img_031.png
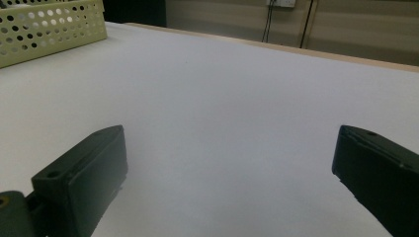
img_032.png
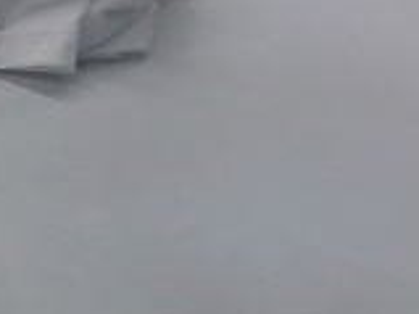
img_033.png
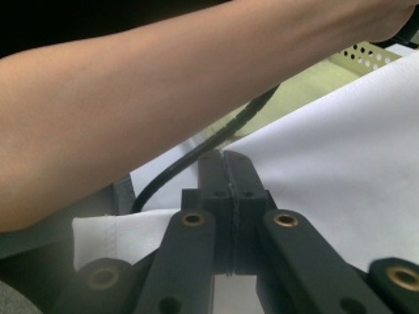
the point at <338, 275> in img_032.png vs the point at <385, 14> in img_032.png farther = The point at <385, 14> in img_032.png
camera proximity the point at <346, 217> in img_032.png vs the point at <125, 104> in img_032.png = The point at <346, 217> in img_032.png
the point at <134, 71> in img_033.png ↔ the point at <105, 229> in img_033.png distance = 0.082 m
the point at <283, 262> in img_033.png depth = 0.061 m
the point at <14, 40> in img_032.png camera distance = 0.238 m
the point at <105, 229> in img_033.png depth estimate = 0.143 m
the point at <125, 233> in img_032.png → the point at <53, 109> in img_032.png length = 0.073 m
